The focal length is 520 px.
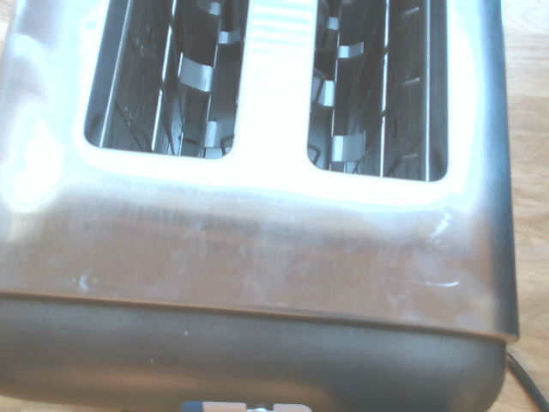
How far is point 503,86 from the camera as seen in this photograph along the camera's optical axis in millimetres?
153

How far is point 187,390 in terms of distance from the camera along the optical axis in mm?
126

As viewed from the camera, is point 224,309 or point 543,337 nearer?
point 224,309

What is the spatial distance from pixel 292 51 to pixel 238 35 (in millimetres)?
103

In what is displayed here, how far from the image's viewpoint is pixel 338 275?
0.414 feet

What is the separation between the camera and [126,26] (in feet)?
0.513

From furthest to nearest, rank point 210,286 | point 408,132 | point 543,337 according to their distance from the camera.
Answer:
1. point 543,337
2. point 408,132
3. point 210,286

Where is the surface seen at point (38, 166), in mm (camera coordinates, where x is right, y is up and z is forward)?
(-58, 10, 128)

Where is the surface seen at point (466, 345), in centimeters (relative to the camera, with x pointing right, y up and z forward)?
(4.7, -3.4, 12.9)

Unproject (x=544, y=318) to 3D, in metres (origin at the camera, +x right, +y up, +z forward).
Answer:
(0.162, -0.067, 0.315)

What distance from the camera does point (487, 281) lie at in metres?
0.132

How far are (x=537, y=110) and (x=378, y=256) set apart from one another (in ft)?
0.926

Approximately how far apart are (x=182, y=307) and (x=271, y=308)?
21 millimetres

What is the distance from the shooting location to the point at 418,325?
126mm

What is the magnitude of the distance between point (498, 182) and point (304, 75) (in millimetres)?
60

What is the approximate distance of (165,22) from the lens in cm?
19.7

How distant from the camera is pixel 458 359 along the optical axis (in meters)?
0.129

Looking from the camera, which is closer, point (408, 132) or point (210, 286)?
point (210, 286)

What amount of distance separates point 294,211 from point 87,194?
1.99 inches

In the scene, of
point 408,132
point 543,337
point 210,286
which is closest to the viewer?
point 210,286

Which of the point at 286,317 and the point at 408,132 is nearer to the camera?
the point at 286,317

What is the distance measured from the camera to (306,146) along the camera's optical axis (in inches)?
5.32

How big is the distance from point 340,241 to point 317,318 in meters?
0.020
